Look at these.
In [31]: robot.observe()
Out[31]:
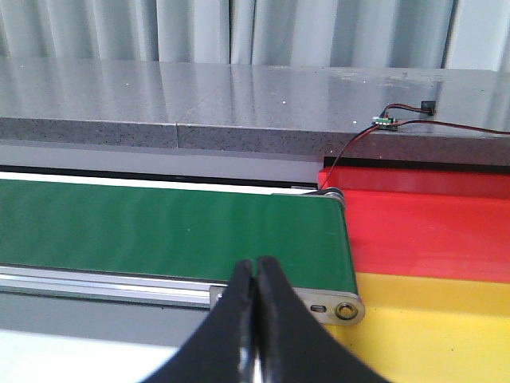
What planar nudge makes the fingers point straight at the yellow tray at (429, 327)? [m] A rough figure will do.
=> The lateral and vertical move bringing the gripper in line with the yellow tray at (429, 327) is 0.15 meters right and 0.17 meters down.
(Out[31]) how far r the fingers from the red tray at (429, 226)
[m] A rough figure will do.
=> The red tray at (429, 226) lies roughly 0.44 meters from the fingertips.
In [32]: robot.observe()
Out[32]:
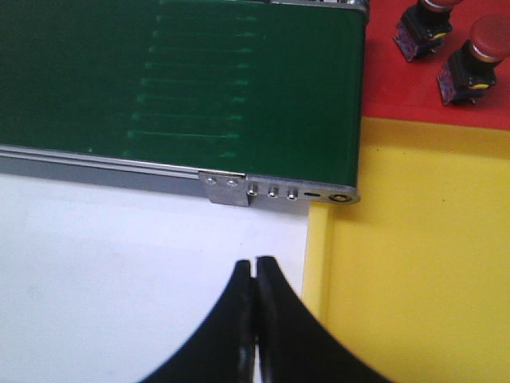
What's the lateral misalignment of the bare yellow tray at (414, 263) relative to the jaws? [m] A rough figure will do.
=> The sideways correction needed to align the end effector with the bare yellow tray at (414, 263) is 0.12 meters right.
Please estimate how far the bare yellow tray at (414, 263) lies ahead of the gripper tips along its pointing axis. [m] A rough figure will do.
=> The approach depth from the fingertips to the bare yellow tray at (414, 263) is about 0.17 meters.
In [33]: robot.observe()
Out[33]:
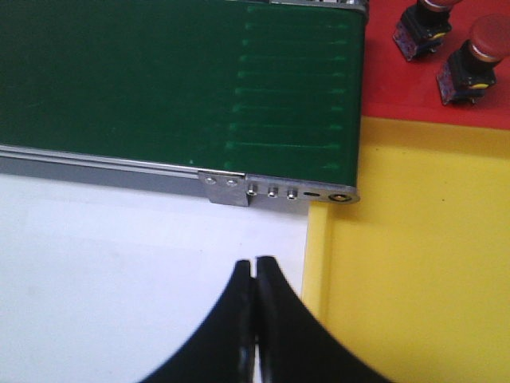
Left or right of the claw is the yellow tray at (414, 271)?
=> The lateral correction needed for the yellow tray at (414, 271) is to the right.
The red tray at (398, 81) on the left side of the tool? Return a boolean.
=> False
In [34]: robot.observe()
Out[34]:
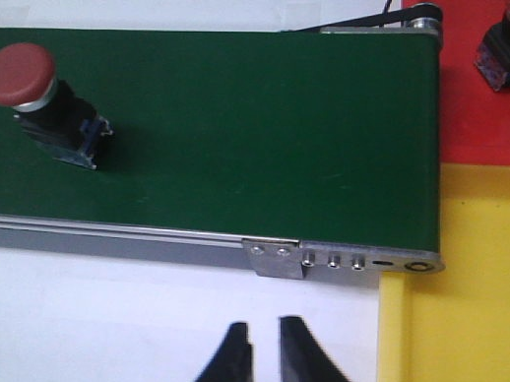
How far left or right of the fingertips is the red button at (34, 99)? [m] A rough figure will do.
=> The lateral move that lines the hand up with the red button at (34, 99) is 0.12 meters left.
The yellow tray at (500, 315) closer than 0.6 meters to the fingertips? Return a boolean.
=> True
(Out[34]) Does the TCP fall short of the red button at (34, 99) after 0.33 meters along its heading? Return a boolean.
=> False
